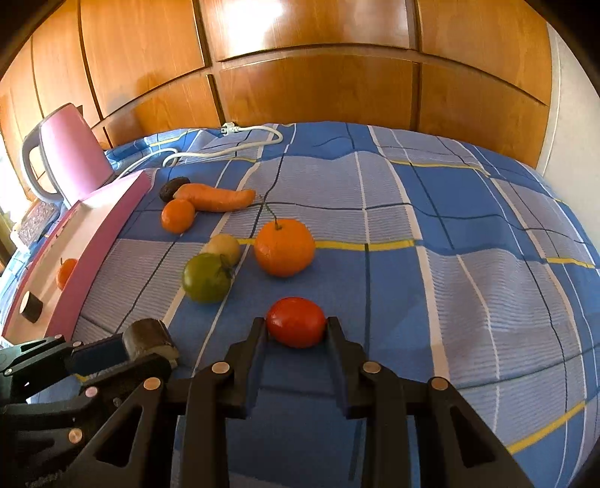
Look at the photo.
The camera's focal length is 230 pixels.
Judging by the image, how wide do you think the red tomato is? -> I'd estimate 1.2 in.
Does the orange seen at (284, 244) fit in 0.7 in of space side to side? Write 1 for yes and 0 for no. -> 0
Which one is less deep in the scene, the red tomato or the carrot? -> The red tomato is closer to the camera.
